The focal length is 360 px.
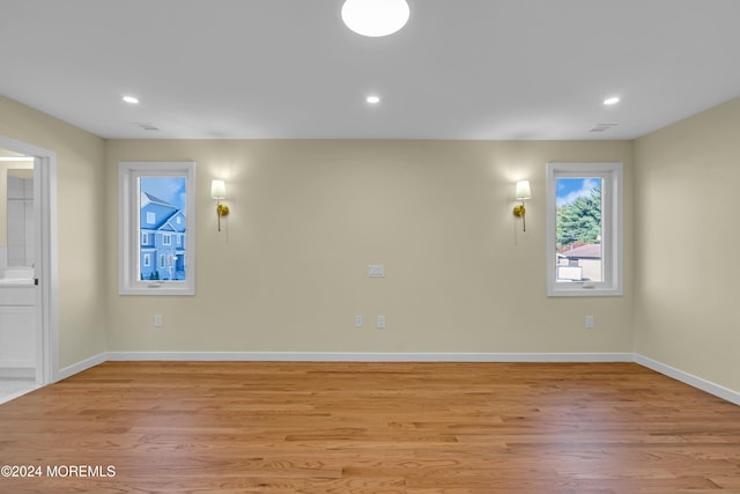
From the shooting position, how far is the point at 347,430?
2447 mm

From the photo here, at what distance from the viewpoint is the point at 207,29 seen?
200 centimetres

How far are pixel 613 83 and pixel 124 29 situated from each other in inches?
129

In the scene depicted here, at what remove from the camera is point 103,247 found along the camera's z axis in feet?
13.1

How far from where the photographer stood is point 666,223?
3590 millimetres

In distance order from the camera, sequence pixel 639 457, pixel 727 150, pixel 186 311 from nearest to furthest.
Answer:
pixel 639 457
pixel 727 150
pixel 186 311

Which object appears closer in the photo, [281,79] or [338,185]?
[281,79]

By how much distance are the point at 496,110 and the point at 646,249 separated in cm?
234

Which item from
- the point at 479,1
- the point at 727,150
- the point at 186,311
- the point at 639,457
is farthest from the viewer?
the point at 186,311

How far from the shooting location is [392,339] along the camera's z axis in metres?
4.00

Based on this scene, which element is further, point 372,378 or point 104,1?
point 372,378

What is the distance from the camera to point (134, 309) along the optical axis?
400cm

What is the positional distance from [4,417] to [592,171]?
5852 mm

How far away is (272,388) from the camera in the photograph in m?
3.21

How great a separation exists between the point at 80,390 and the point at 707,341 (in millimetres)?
5616

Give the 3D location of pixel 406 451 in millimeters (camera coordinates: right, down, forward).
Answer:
(225, 1266, 2197)

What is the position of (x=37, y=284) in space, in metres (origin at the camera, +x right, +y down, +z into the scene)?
(-3.07, 0.34, 3.28)

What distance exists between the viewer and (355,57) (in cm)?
230

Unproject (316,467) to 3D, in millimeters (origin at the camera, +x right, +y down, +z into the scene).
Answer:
(-308, 1267, 2037)

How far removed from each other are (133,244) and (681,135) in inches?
232

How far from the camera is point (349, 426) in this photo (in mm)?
2512

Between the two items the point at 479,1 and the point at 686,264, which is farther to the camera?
the point at 686,264

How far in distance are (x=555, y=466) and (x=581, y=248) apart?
282 cm
